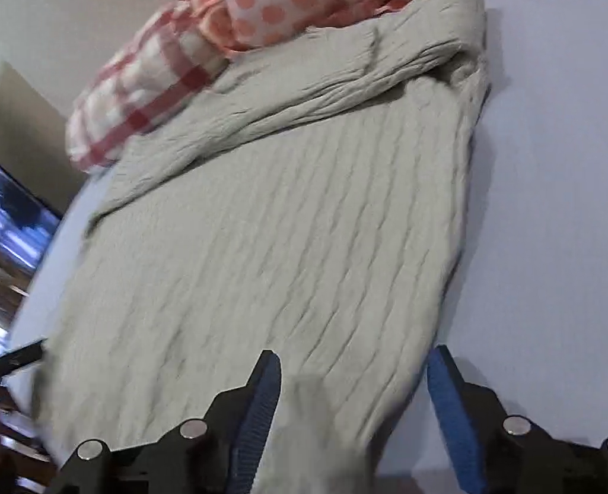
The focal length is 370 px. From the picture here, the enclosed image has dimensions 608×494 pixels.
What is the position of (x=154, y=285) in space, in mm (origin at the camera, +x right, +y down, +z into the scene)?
(-116, 28, 265)

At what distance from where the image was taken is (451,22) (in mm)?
187

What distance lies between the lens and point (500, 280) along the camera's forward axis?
0.408 ft

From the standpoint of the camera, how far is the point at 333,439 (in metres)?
0.118

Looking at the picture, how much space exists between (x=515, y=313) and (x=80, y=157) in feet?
2.413

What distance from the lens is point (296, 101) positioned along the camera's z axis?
248 millimetres

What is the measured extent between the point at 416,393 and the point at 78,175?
1.175 meters

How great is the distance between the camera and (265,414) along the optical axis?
0.333ft

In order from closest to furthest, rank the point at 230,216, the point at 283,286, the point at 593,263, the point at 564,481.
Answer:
the point at 564,481 → the point at 593,263 → the point at 283,286 → the point at 230,216

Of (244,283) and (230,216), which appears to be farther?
(230,216)

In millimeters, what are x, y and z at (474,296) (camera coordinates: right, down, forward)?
(65, 19, 128)

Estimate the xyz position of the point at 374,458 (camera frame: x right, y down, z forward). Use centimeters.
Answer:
(2.3, 7.6, 11.3)

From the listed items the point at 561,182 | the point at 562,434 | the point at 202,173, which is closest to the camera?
the point at 562,434

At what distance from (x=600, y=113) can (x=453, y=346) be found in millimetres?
144

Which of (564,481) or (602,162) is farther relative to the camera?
(602,162)

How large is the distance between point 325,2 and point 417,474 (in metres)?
0.420

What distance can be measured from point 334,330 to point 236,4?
0.399 m

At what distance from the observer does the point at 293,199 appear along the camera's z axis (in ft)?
0.700

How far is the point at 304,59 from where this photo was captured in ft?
1.118

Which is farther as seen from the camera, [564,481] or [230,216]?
[230,216]

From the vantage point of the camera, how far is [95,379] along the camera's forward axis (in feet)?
0.809

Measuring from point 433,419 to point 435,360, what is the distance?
2.4 cm

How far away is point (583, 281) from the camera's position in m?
0.104
